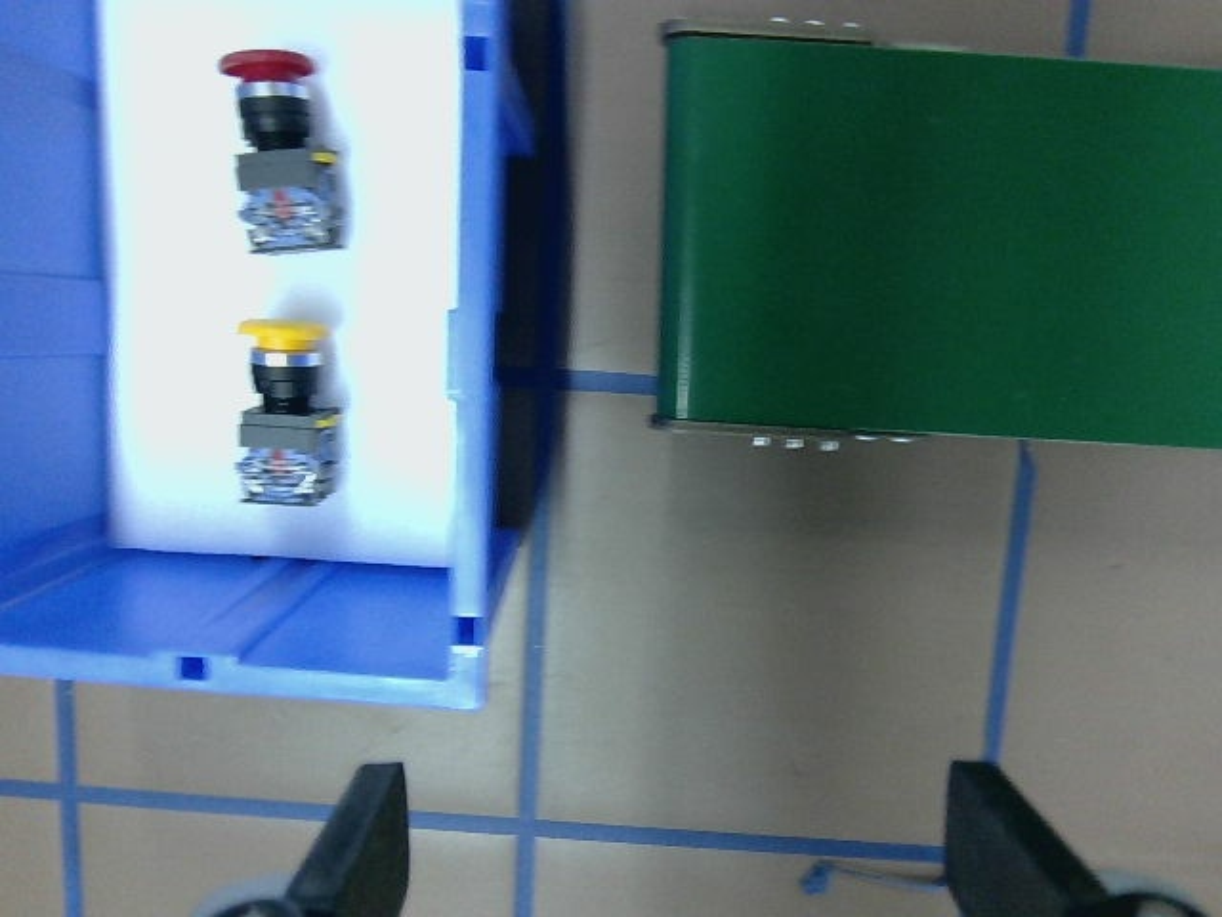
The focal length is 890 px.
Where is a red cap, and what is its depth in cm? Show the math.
Position in the image: (249, 65)
Edge pixels: (218, 65), (314, 65)
Span in pixels = 314 - 218 = 96 px
True span: about 3.6 cm
Depth = focal length * true span / span in pixels = 890 * 3.6 / 96 = 33.4 cm
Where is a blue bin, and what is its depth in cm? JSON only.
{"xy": [90, 610], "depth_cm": 34.5}
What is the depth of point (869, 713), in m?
0.462
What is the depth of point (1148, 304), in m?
0.360
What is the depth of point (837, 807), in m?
0.470
